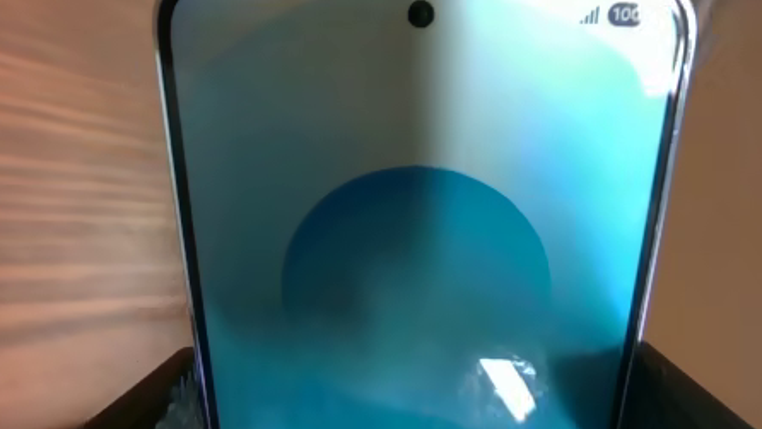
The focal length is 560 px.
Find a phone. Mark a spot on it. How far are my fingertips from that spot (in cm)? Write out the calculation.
Where the fingertips would meet: pixel (407, 374), depth ≈ 9.5 cm
Phone: pixel (424, 111), depth ≈ 8.0 cm
Forward = object depth - fingertip depth = 8.0 - 9.5 = -1.5 cm
Right of the fingertips ≈ 0.3 cm
Down from the fingertips ≈ -4.3 cm
Total distance = √(forward² + right² + down²) = √((-1.5)² + 0.3² + (-4.3)²) = 4.6 cm
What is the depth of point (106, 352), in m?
0.313
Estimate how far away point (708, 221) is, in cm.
81.1
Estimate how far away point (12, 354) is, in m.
0.269
